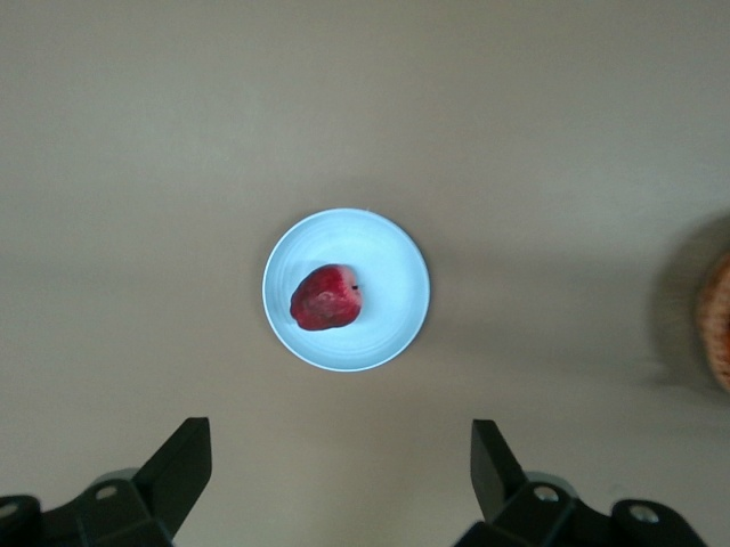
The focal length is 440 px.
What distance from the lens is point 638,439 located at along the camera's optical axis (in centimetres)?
58.2

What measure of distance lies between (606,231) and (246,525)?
619 mm

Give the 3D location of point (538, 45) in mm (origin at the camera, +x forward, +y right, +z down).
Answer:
(502, 195, -268)

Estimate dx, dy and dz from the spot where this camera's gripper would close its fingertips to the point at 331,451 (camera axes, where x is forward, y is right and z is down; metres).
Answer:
(0.430, -0.040, 0.172)

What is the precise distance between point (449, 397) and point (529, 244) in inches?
8.67

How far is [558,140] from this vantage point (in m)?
0.520

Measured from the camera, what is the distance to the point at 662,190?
20.75 inches

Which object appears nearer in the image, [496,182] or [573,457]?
[496,182]

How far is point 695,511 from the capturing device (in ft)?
1.960

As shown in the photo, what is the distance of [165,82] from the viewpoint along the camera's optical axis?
0.515m

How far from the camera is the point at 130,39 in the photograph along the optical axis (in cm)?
50.8

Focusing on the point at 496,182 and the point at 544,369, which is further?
the point at 544,369

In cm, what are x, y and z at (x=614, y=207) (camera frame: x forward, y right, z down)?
(53.2, 29.7, -8.5)

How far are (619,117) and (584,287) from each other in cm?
20.5

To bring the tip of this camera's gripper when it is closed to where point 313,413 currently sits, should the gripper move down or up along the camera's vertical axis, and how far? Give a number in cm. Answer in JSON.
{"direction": "down", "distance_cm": 11.6}

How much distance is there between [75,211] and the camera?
0.543m

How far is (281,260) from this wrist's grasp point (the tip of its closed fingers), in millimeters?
389

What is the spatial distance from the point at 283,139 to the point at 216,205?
0.115 metres

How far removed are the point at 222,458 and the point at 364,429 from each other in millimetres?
198

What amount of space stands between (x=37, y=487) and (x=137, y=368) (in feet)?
0.771

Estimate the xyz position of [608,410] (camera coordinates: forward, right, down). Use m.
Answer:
(0.576, 0.315, 0.174)

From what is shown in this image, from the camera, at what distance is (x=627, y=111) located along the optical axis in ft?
1.681

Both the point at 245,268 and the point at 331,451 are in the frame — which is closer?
the point at 245,268

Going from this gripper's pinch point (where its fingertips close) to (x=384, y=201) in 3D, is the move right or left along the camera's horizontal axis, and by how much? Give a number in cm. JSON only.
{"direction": "right", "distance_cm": 3.0}

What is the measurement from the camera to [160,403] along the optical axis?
0.587 m
